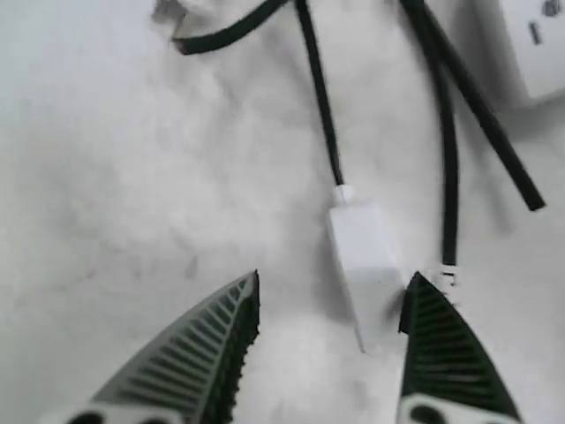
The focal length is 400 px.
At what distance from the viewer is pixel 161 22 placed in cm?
16.2

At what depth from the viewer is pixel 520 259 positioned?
0.152 metres

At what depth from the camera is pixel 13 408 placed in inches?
8.15

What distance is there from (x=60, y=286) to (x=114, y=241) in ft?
0.123

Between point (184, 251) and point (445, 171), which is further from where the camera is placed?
point (184, 251)

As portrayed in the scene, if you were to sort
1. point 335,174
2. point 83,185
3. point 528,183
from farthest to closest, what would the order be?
point 83,185 → point 335,174 → point 528,183

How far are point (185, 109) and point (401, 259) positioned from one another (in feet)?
0.352

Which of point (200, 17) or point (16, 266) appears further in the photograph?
point (16, 266)

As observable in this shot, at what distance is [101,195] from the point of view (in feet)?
0.587

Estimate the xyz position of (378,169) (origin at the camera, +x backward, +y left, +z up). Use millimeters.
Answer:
(-156, -37, 17)

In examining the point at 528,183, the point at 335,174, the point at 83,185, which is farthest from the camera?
the point at 83,185

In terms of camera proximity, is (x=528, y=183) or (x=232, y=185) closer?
(x=528, y=183)

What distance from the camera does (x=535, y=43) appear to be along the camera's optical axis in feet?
0.397

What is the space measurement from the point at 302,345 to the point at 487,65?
0.131m

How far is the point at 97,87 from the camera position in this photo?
0.563 ft

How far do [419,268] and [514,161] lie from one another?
0.052 metres

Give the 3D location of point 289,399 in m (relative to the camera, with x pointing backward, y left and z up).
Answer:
(-0.178, -0.003, -0.083)

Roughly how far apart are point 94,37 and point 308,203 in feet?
0.373

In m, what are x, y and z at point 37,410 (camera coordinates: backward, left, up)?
(-0.204, 0.126, -0.102)

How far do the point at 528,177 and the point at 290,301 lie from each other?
10.0 cm

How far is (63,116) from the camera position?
0.176 metres

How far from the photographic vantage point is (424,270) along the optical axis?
0.521ft

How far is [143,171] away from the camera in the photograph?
174 mm
